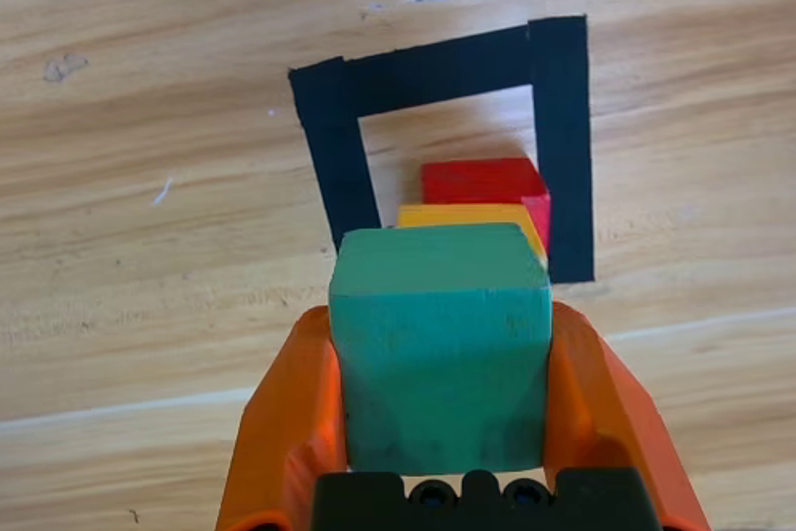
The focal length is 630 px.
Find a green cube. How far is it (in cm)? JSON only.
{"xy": [440, 343], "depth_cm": 11.3}
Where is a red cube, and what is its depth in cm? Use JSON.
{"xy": [483, 183], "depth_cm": 21.2}
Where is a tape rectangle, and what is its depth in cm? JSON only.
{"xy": [338, 143], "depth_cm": 23.0}
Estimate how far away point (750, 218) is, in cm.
24.3
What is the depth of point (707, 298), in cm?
26.0
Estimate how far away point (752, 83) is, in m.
0.218
